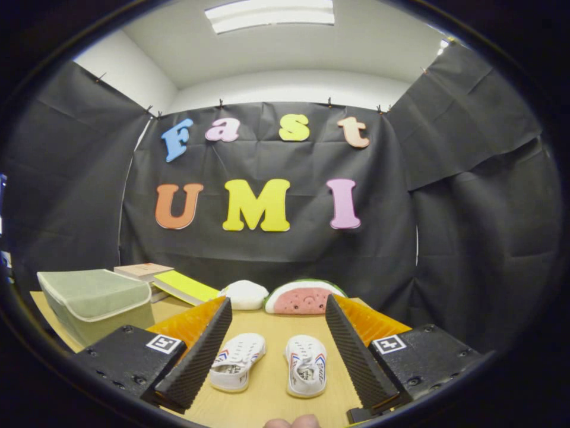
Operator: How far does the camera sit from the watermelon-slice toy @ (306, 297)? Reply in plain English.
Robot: The distance between the lens and the watermelon-slice toy @ (306, 297) is 58.1 centimeters.
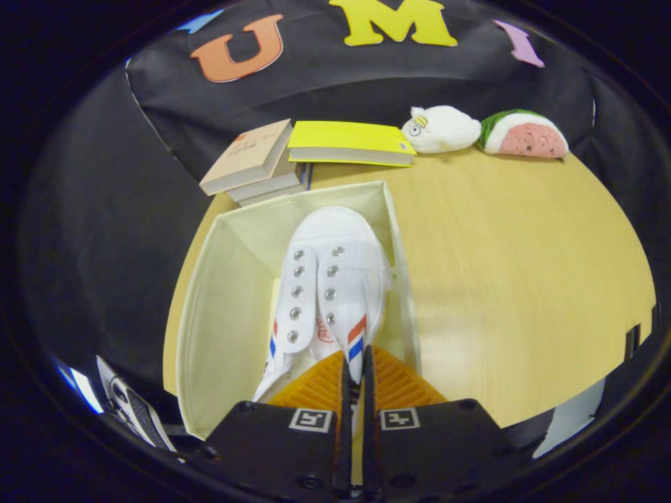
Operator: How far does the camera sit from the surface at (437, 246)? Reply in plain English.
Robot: The distance between the lens and the surface at (437, 246) is 32.6 centimeters.
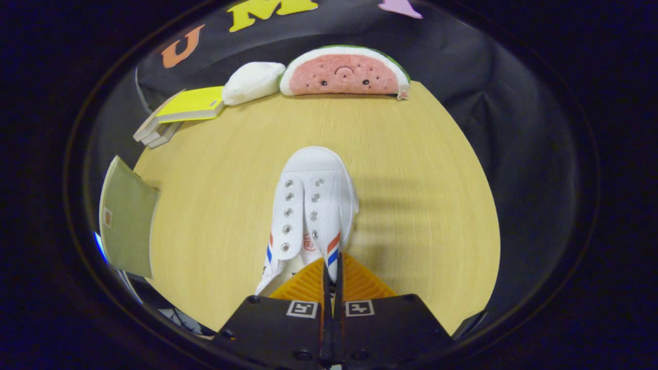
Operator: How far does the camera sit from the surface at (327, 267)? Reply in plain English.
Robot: The distance between the lens and the surface at (327, 267) is 11.9 centimeters.
